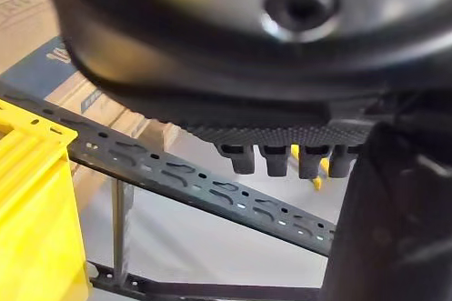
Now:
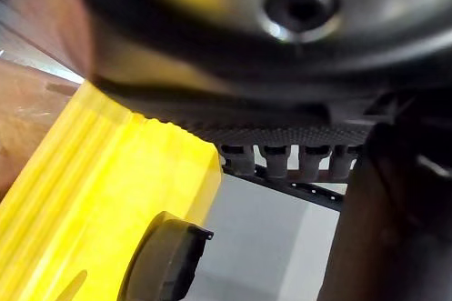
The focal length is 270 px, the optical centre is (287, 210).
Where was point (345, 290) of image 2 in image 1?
on the gripper
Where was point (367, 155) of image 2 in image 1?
on the gripper
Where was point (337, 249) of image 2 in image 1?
on the gripper
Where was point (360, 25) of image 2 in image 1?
on the gripper
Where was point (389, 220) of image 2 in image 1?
on the gripper
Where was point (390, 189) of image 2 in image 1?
on the gripper
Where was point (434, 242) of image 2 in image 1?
on the gripper
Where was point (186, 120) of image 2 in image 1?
on the gripper
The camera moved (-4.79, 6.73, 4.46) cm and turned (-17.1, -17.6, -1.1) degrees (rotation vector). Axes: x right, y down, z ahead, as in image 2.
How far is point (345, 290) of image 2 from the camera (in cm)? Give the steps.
Match in image 1: it moves with the camera, so can't triangulate
Depth: about 6.2 cm
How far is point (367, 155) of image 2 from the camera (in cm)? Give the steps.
Match in image 1: it moves with the camera, so can't triangulate
Depth: about 5.9 cm
